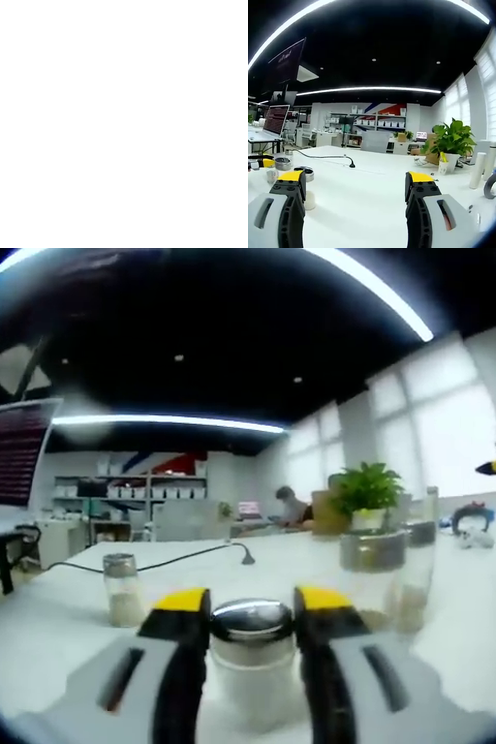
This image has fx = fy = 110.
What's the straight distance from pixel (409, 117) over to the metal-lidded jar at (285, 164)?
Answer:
Around 17.9 feet, point to point.
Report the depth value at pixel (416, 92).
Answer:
14.2 feet.
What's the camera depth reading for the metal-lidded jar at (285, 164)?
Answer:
Somewhere near 0.7 feet.
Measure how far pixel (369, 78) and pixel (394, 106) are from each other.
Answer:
About 8.0 feet, straight-line.
